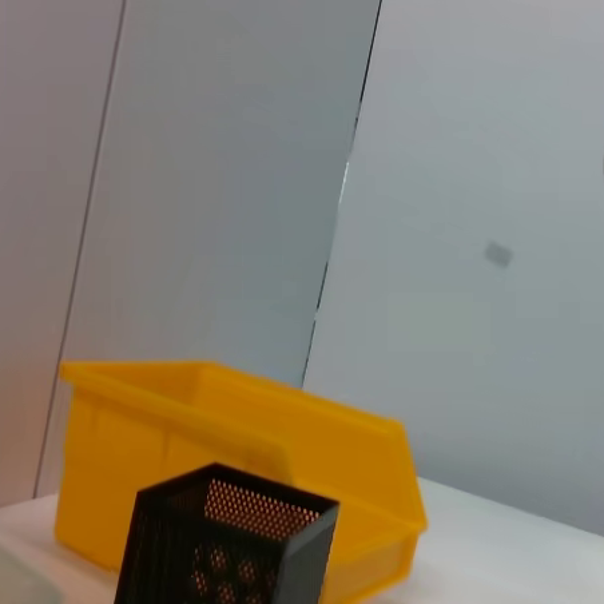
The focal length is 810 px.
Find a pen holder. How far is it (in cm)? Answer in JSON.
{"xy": [215, 556], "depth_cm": 34.3}
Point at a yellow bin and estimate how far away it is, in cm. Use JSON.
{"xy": [255, 441], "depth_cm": 45.0}
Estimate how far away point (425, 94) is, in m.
0.955
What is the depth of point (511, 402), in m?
0.961
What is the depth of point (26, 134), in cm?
53.8
